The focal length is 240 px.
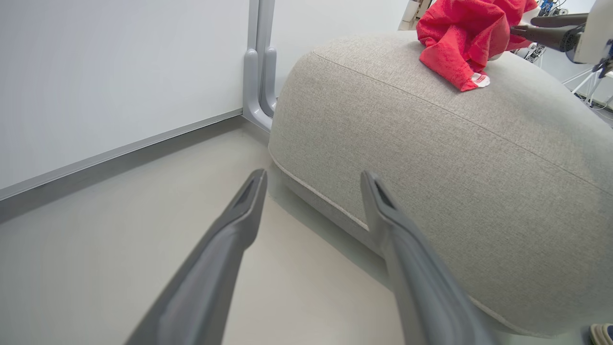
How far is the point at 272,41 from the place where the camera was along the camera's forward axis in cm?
63.1

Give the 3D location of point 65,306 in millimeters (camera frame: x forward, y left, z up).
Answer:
(303, 340, -201)

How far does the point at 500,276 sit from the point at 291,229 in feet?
1.13

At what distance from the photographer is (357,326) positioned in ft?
1.23

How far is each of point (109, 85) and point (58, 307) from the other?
34.6 centimetres

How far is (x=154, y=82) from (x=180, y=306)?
1.667 feet

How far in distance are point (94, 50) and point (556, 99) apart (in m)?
0.71

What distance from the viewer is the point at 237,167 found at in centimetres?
59.2

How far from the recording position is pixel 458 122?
0.28m

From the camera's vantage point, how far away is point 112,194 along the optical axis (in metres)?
0.45

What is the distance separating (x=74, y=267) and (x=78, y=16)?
0.37 m

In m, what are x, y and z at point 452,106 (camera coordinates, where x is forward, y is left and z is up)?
(0.287, -0.181, 0.071)

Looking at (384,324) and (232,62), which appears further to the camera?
(232,62)

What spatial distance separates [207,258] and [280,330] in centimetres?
36.3

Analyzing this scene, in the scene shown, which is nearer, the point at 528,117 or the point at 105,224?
the point at 528,117

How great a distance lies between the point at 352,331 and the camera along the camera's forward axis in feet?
1.21

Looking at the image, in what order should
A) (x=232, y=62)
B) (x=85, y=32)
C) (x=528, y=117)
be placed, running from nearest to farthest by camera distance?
(x=528, y=117) < (x=85, y=32) < (x=232, y=62)

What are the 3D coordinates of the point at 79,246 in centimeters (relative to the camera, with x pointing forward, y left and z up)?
(36.7, 37.7, -13.7)

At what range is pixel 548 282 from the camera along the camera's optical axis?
26.0 centimetres

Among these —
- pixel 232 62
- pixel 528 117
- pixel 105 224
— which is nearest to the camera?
pixel 528 117

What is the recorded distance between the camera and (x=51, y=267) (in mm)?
333

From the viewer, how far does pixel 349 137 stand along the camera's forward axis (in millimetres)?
339

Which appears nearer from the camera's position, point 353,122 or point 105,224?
point 353,122
